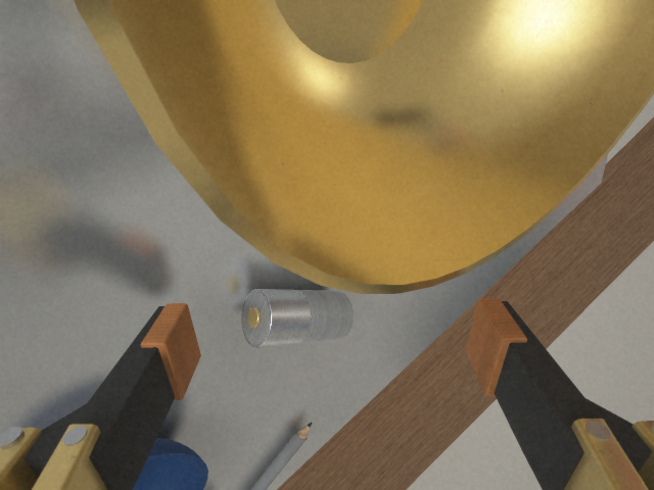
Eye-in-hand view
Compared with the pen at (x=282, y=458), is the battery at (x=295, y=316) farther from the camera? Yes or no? no
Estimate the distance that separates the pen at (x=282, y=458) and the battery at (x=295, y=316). roughly 16.5 centimetres
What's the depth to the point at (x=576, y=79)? roughly 12.8 centimetres
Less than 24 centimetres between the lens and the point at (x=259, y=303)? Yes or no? yes
